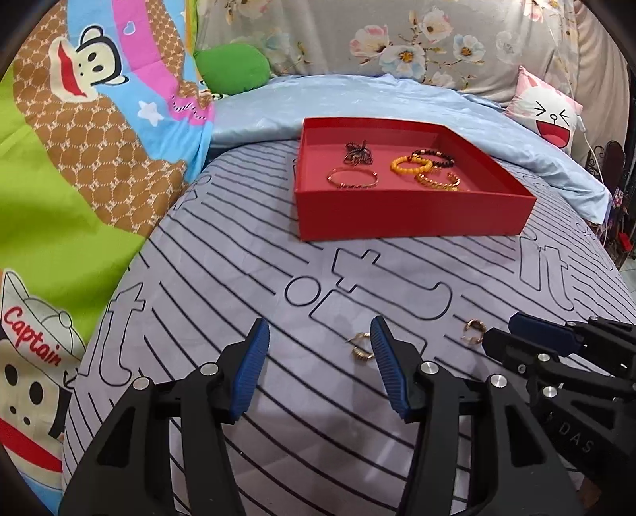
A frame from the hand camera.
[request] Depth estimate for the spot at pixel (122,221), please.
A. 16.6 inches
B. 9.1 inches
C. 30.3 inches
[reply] B.
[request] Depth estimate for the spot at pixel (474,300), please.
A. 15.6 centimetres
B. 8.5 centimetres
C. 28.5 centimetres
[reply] A.
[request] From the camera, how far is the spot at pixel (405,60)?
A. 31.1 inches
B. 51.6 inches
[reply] A.
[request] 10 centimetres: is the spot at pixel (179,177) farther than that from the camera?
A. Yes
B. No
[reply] A.
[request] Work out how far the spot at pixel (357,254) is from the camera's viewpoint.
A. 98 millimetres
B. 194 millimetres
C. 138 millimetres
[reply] B.
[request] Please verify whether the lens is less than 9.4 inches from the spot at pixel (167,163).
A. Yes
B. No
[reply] B.
